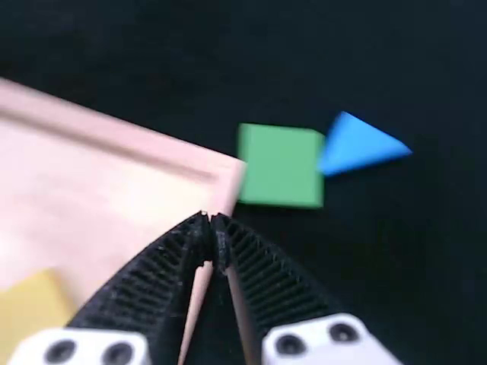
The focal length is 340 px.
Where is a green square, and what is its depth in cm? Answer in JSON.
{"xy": [283, 176], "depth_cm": 15.6}
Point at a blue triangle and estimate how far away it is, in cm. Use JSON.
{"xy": [355, 144], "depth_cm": 16.5}
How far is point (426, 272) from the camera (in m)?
0.165
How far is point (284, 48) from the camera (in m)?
0.180
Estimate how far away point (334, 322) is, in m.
0.079
